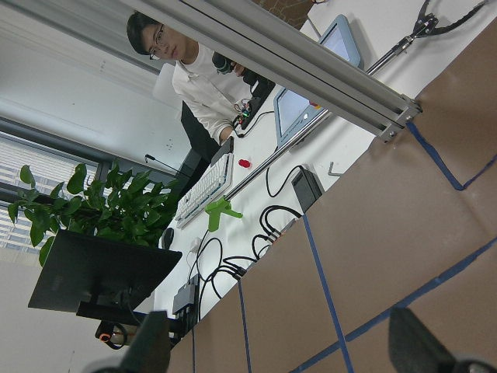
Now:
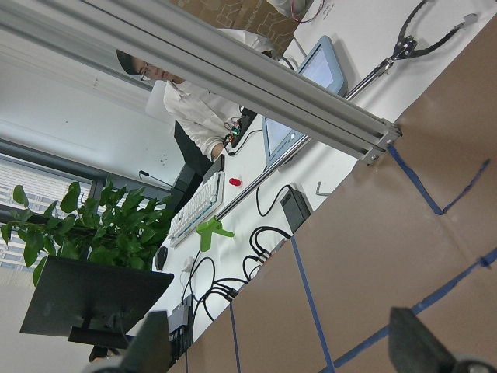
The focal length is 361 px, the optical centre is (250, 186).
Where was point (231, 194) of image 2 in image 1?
[240, 176]
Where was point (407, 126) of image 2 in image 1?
[427, 102]
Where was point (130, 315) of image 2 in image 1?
[137, 292]
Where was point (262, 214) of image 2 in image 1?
[272, 194]
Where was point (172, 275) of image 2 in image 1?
[180, 253]
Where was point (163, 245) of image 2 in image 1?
[169, 226]
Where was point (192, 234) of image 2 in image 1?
[199, 215]
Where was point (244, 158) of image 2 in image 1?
[254, 140]
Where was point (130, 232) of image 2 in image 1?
[136, 215]
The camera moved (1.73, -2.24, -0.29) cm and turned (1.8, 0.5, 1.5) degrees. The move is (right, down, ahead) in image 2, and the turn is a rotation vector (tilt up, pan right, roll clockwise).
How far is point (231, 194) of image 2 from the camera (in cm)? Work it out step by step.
Match in image 1: (240, 176)
Lens distortion: small
Corrected for the turn = (240, 176) rotated by (-1.8, -0.5, -1.5) degrees = (237, 188)
Shift in x = 237 - 231 = 6 px, too small to triangulate
Depth by eye: about 114.6 cm
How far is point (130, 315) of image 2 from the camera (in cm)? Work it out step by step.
Match in image 1: (137, 292)
Lens distortion: small
Corrected for the turn = (137, 292) rotated by (-1.8, -0.5, -1.5) degrees = (135, 308)
Shift in y = 308 - 315 = -7 px, too small to triangulate
Depth by eye: about 107.7 cm
